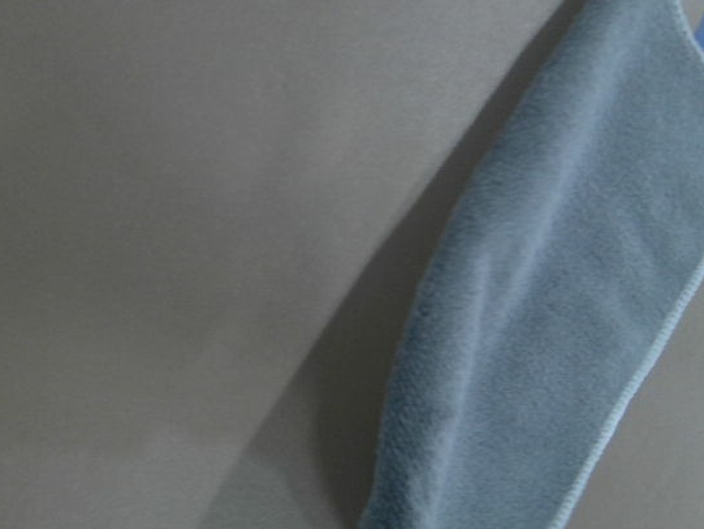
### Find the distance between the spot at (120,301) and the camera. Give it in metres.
0.176 m, roughly.

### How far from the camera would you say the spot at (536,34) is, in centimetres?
Roughly 22.6 cm from the viewpoint.

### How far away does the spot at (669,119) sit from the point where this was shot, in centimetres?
Approximately 25.1 cm.

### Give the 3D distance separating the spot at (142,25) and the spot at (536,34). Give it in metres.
That's roughly 0.141 m.

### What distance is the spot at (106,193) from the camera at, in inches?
It's about 6.8 in away.

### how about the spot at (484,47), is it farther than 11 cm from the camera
Yes.

